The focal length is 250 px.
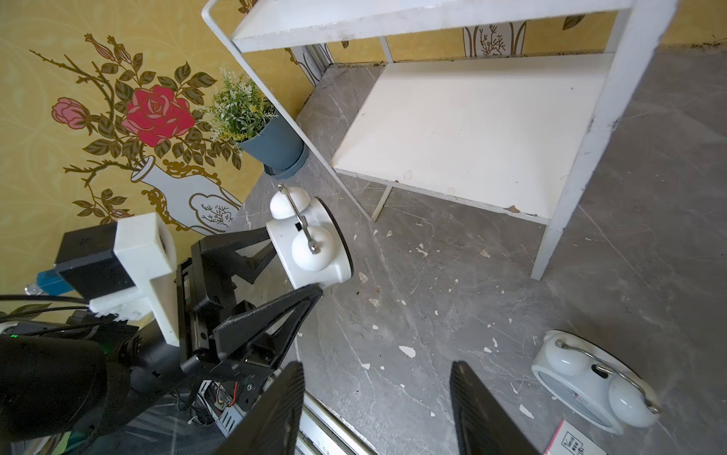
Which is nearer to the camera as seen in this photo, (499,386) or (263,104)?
(499,386)

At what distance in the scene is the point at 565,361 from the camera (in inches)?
9.24

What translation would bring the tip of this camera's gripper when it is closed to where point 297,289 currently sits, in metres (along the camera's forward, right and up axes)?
(0.101, -0.057, 0.007)

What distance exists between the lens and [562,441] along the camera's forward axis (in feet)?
0.933

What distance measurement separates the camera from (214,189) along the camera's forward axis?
69.3cm

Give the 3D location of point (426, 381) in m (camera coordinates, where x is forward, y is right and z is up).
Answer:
(0.358, 0.077, -0.198)

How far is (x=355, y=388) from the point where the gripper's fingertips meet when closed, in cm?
34.3

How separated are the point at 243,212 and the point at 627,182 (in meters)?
0.764

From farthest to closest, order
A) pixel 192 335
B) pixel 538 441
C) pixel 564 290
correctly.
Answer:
1. pixel 564 290
2. pixel 538 441
3. pixel 192 335

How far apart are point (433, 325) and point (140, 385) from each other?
0.331 meters

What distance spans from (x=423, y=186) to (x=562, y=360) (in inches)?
8.10

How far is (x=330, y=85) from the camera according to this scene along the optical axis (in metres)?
0.769

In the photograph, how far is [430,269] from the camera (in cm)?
42.1

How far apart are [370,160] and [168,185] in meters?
0.555

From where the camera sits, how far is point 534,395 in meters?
0.309

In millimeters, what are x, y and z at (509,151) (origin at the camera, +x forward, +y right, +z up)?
(275, 148, 78)

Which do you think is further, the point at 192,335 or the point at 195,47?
the point at 195,47

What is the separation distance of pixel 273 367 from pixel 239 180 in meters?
0.648

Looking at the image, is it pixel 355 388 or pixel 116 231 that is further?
pixel 355 388

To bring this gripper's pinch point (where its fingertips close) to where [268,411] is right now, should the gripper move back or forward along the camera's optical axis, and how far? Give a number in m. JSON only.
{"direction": "back", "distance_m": 0.019}

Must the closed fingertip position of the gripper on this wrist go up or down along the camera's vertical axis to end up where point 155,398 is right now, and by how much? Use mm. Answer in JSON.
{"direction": "down", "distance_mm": 78}

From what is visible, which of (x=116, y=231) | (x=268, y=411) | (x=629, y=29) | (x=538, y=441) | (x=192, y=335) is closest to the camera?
(x=268, y=411)

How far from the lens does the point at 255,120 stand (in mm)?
555

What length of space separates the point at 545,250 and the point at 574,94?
6.26 inches

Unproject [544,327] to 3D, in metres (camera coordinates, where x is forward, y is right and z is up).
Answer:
(0.333, 0.225, -0.119)

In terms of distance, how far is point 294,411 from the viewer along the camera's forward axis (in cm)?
9.3

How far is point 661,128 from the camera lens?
1.240 ft
